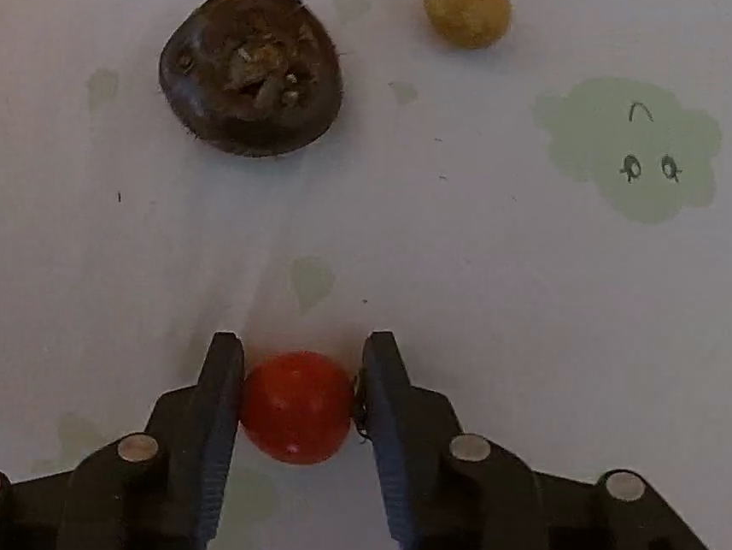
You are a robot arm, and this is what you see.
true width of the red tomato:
2 centimetres.
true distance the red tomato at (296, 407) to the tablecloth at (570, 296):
7 centimetres.
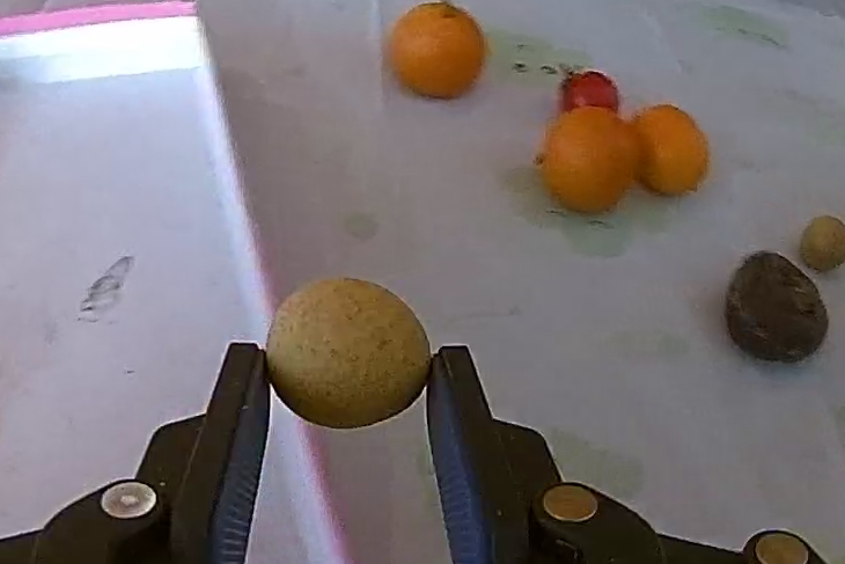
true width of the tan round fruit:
3 centimetres.
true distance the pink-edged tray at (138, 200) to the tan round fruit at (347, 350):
14 centimetres.
